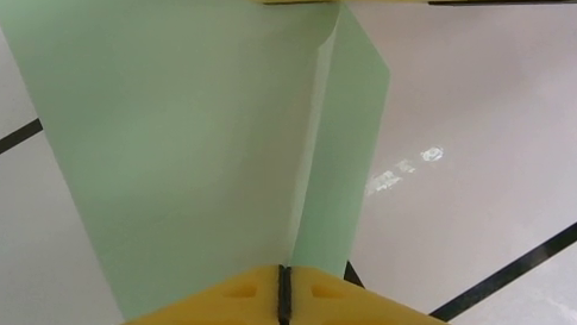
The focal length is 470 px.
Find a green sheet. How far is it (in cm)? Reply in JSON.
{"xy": [208, 116], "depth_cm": 13.3}
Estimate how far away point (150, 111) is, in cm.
13.6
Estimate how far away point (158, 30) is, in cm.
14.0
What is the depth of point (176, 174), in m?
0.13
